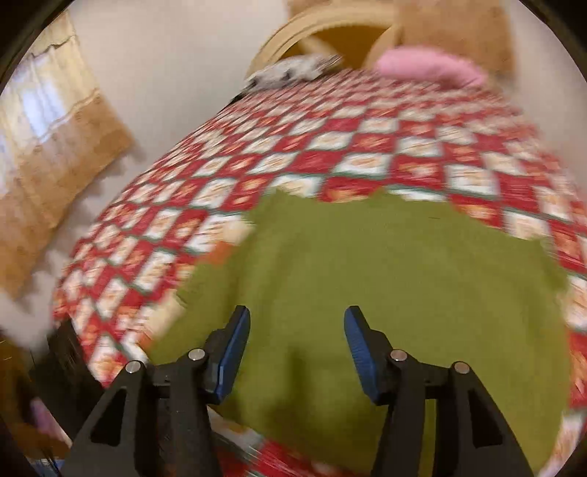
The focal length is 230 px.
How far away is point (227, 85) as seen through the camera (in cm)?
148.6

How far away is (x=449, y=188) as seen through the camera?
0.892 feet

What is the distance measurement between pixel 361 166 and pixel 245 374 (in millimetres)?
341

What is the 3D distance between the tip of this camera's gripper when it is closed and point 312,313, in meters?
0.083

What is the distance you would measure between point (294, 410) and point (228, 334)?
11.5 cm

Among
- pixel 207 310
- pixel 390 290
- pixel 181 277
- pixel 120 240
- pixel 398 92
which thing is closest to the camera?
pixel 390 290

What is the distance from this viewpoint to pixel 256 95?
3.625 feet

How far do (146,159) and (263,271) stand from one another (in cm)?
174.0

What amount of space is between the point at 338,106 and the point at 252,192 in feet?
1.487

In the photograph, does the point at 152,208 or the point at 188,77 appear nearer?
the point at 152,208

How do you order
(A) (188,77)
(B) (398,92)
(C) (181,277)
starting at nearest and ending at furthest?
1. (C) (181,277)
2. (B) (398,92)
3. (A) (188,77)

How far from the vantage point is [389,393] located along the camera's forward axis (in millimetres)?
63

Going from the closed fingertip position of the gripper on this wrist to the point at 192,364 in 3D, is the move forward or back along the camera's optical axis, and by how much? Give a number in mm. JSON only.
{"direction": "back", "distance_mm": 59}

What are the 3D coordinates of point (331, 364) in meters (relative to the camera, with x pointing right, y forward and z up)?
(0.029, 0.171, -0.092)

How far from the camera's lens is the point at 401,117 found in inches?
18.06

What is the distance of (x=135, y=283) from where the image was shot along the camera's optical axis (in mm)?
335

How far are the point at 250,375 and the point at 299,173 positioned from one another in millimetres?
317

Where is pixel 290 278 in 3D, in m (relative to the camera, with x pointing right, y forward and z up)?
(-0.006, 0.242, -0.026)

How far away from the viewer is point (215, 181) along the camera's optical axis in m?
0.457

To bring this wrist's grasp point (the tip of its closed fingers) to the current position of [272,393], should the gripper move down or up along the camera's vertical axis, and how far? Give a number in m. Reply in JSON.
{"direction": "down", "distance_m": 0.082}

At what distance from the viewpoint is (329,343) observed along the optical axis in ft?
0.602

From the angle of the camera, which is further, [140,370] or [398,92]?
[398,92]

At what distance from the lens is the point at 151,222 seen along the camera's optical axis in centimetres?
44.6

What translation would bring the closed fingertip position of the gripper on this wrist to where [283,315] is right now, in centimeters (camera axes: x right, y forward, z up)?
(-1.3, 8.3, -2.3)

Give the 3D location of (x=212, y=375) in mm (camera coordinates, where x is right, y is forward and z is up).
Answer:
(-30, 70, -44)

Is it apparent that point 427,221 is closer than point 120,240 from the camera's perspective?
Yes

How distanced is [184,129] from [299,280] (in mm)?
1922
